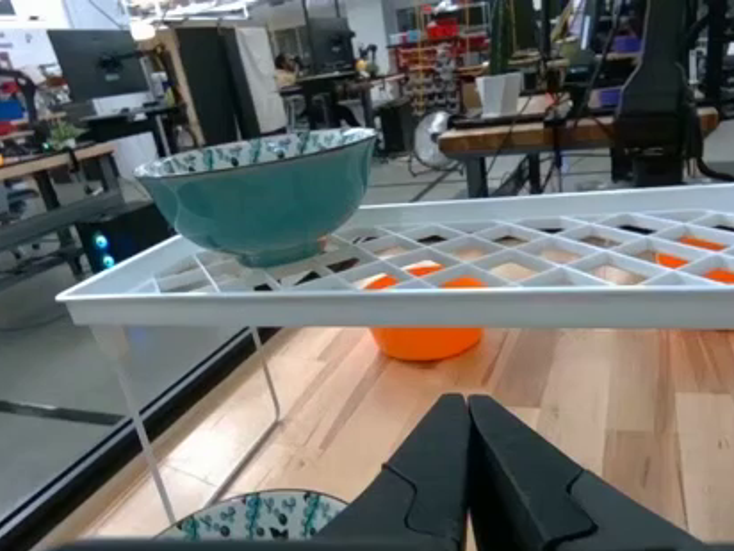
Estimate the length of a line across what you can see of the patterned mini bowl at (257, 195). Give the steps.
Real size ≈ 9.8 cm
Opposite edges: (169, 219), (367, 183)
Apparent size = √((367 − 169)² + (219 − 183)²) = 201 px
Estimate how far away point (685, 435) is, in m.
0.340
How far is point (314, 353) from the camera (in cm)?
49.5
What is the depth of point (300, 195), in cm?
26.7
